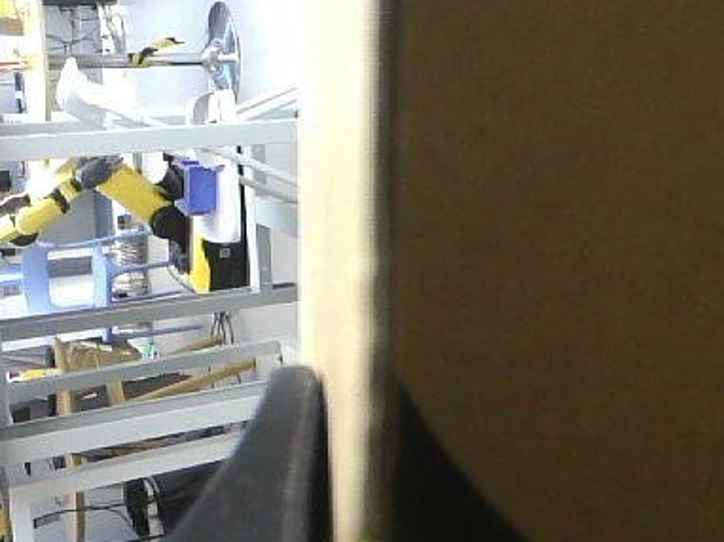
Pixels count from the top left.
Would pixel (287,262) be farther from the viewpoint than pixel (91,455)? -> Yes
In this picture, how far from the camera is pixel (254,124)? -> 6.4 feet
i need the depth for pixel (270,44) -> 11.2 feet
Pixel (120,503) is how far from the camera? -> 8.1 feet
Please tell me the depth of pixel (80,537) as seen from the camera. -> 8.5 feet
